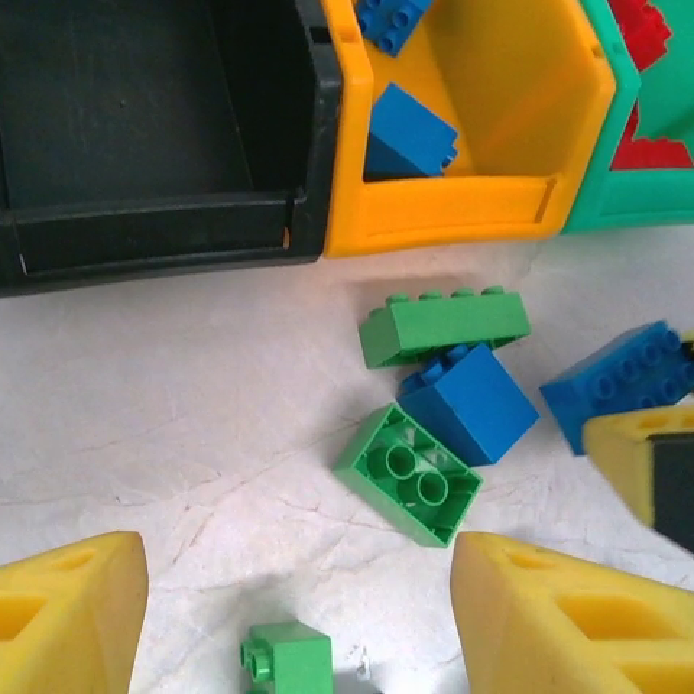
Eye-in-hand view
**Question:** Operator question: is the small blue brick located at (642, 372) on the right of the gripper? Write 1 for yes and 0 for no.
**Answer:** 1

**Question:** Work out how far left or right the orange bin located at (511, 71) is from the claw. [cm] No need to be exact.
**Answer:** 10 centimeters right

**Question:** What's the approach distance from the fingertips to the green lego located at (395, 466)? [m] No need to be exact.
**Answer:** 0.11 meters

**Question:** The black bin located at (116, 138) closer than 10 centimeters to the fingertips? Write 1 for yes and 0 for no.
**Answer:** 0

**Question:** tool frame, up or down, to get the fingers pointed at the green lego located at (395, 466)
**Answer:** down

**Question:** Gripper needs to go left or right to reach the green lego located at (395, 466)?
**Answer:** right

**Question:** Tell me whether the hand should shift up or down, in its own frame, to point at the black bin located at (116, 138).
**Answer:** up

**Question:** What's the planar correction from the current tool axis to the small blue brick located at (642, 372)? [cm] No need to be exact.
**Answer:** 14 centimeters right and 4 centimeters down

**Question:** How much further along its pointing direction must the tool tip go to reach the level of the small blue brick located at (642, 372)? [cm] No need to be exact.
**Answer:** 13 centimeters

